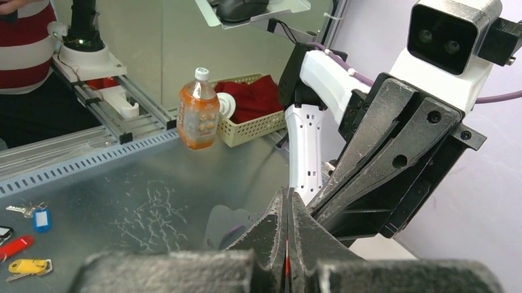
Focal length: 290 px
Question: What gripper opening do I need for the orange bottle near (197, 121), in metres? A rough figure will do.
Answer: 0.09 metres, roughly.

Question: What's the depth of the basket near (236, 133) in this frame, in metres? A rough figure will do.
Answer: Roughly 0.77 metres.

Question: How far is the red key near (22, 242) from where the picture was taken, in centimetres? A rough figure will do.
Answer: 48 centimetres, roughly.

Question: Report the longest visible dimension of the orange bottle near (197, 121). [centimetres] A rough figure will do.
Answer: Looks like 20 centimetres.

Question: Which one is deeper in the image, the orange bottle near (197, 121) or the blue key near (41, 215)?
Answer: The orange bottle is further.

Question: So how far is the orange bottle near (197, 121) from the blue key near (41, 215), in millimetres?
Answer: About 340 millimetres, straight-line.

